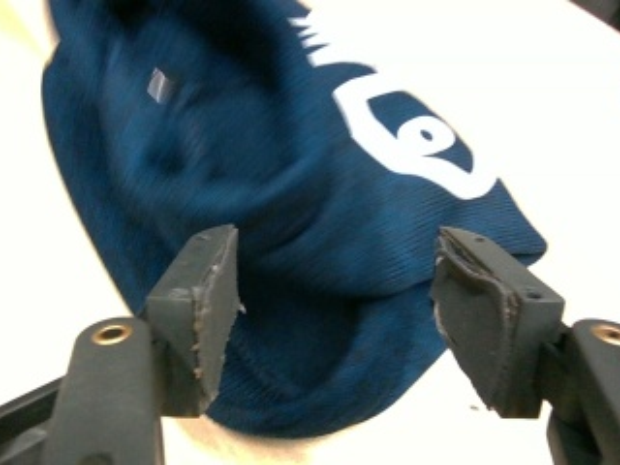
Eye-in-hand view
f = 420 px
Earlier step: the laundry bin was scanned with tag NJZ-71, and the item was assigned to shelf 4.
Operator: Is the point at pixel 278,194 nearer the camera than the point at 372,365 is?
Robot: yes
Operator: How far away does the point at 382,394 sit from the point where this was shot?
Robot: 140 millimeters
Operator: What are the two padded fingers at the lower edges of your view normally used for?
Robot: They are used for gripping and holding objects.
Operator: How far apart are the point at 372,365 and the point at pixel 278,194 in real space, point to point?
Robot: 67 millimeters
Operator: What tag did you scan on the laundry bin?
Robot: The laundry bin's tag was NJZ-71.
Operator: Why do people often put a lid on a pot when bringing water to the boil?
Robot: A lid keeps heat and steam in, so the water boils faster.
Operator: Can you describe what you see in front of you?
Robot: A piece of dark blue ribbed fabric with a white printed design lies bunched up on a pale surface. My two dark gripper fingers, with worn pads, reach in from the left and right at the bottom of the view.
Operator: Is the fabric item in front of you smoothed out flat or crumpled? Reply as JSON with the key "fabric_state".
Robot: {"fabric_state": "crumpled"}
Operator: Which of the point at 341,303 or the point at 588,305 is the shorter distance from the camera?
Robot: the point at 341,303
